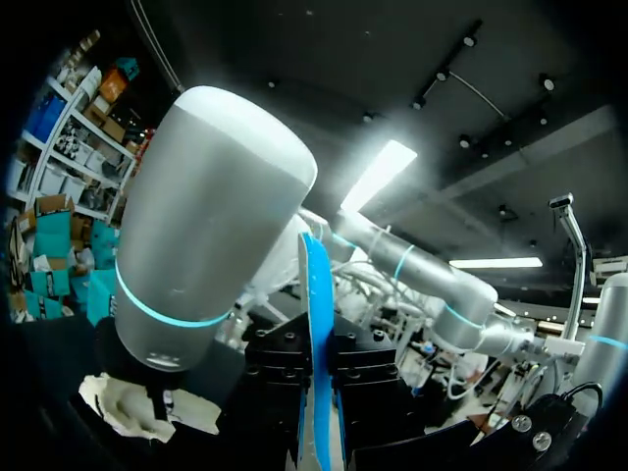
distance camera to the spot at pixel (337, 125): 2447 mm.
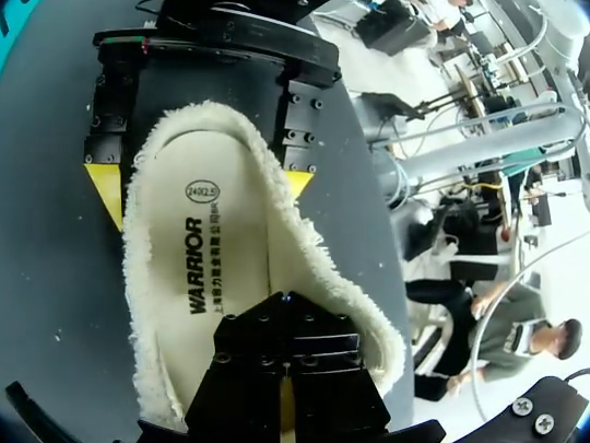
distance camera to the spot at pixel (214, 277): 117 mm.
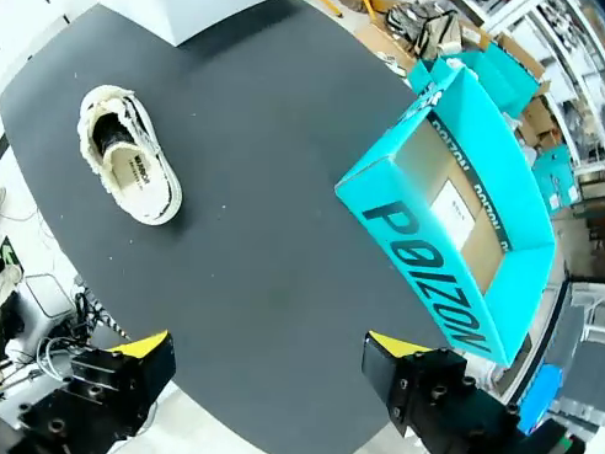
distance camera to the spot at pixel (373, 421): 374 mm.
